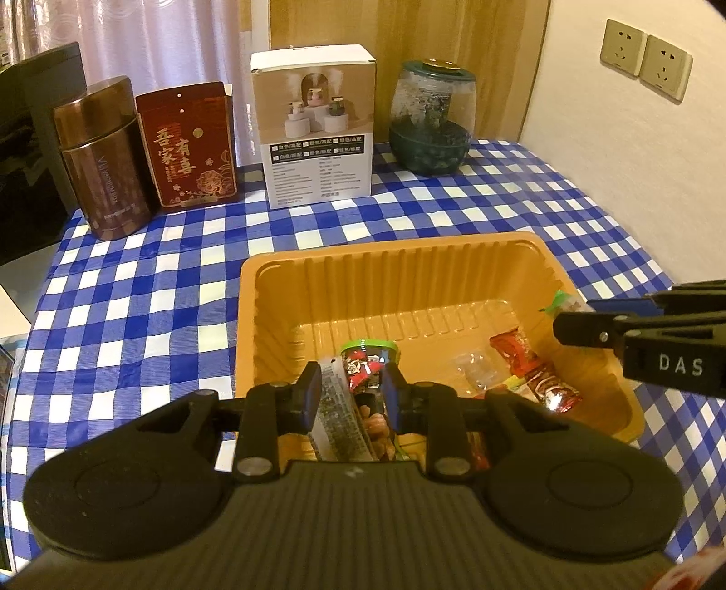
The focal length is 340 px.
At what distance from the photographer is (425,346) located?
0.287 m

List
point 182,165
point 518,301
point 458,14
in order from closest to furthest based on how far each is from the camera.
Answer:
point 518,301 → point 182,165 → point 458,14

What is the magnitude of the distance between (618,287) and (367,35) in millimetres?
495

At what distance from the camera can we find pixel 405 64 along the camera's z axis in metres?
0.397

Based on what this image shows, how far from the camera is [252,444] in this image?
6.7cm

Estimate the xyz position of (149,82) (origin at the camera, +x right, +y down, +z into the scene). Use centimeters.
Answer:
(-77.3, -77.2, 93.1)

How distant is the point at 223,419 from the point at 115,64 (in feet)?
4.601

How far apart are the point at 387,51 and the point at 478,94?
0.669ft

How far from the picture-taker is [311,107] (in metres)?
0.328

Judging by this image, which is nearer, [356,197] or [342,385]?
[342,385]

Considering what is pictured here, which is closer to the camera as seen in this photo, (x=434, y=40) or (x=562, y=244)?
(x=562, y=244)

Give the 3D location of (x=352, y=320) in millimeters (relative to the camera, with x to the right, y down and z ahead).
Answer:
(-2, 30, 303)

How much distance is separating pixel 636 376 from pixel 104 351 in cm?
38.6

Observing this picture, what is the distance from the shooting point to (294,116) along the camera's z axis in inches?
13.04

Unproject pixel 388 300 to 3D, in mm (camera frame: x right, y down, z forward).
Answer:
(30, 12, 301)

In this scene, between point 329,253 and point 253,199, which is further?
point 253,199

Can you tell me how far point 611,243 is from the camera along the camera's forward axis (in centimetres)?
40.9

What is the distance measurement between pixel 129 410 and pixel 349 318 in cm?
21.2

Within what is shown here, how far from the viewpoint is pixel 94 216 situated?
0.329m

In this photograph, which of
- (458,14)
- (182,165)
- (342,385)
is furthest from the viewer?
(458,14)

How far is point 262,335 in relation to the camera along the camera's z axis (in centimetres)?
23.0

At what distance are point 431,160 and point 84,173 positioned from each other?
0.459 m

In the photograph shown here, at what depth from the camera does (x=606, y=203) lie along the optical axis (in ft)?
1.524
